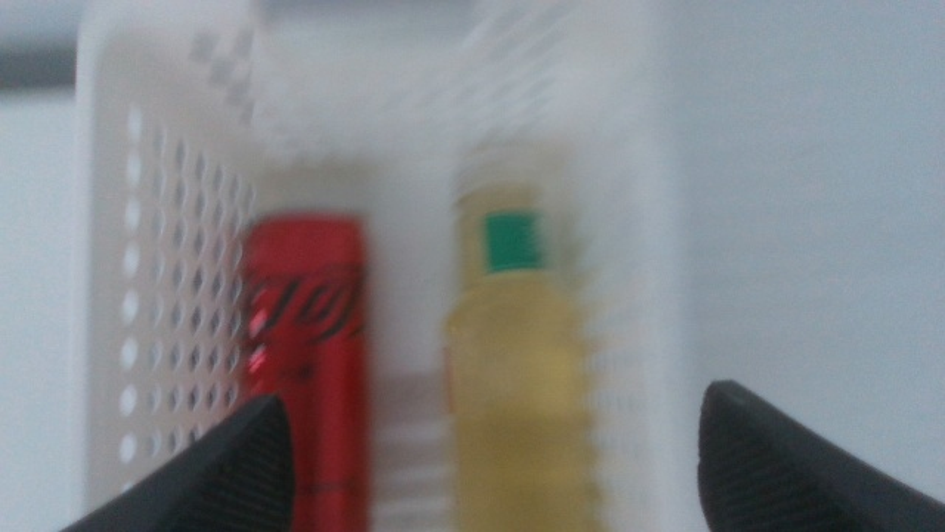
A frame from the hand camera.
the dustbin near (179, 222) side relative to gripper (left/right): left
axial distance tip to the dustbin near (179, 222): 5.8 inches
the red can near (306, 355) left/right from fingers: left 2.7 inches
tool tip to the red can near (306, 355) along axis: 5.1 inches
